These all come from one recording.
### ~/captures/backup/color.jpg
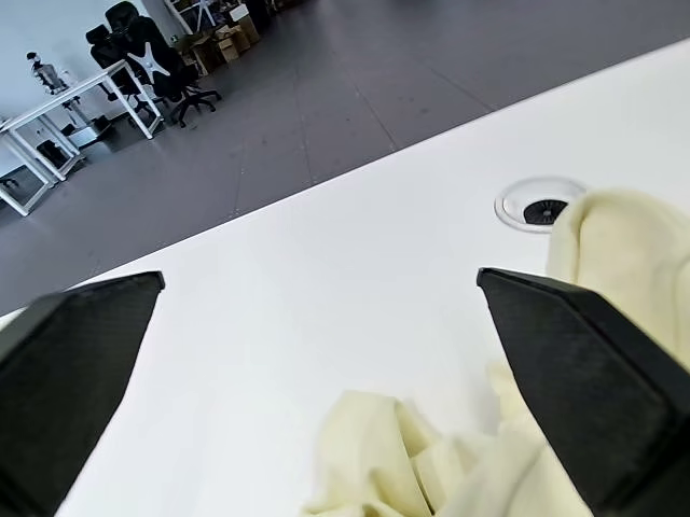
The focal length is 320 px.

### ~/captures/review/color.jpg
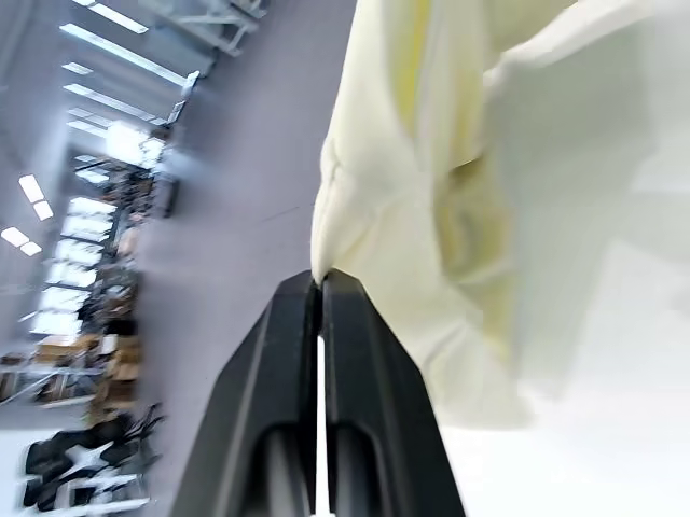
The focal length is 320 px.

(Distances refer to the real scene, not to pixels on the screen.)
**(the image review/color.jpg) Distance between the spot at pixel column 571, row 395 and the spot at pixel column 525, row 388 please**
3 centimetres

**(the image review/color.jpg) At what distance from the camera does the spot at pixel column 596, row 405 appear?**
21 centimetres

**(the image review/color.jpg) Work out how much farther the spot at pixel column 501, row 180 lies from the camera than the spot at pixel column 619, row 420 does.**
8 centimetres

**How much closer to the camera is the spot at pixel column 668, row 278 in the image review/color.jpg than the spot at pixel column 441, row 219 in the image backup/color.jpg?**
8 centimetres

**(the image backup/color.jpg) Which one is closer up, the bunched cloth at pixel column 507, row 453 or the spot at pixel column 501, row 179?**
The bunched cloth at pixel column 507, row 453

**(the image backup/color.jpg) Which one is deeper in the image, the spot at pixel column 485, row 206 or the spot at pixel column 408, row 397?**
The spot at pixel column 485, row 206

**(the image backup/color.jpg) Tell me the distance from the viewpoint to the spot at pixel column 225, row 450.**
21 centimetres

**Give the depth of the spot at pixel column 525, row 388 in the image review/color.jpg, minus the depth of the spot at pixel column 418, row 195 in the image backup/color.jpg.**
-8 centimetres

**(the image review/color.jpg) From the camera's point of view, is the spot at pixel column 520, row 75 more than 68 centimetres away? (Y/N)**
N

